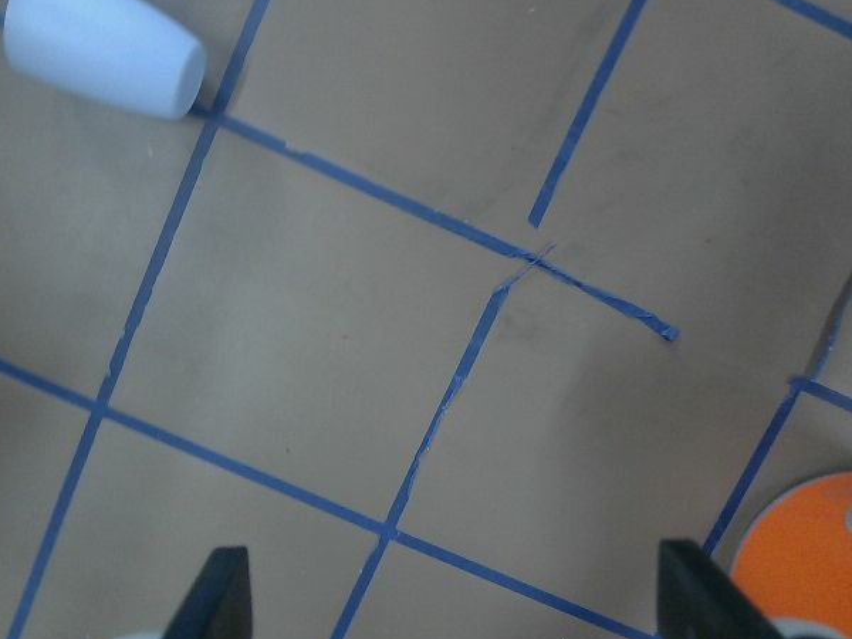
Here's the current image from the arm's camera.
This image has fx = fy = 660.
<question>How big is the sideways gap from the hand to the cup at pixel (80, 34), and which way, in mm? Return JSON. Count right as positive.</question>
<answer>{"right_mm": -211}</answer>
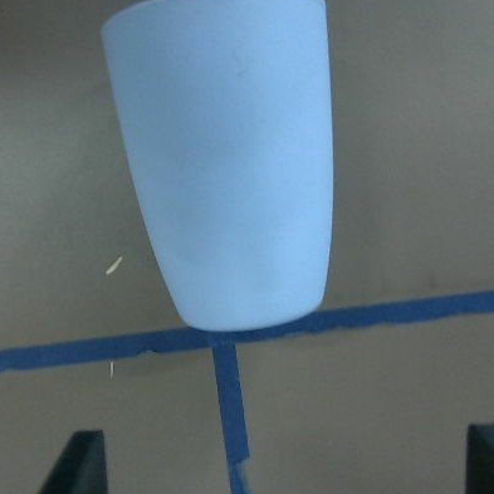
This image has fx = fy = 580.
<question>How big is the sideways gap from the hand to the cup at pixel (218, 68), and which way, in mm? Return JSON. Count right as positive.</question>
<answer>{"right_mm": -18}</answer>
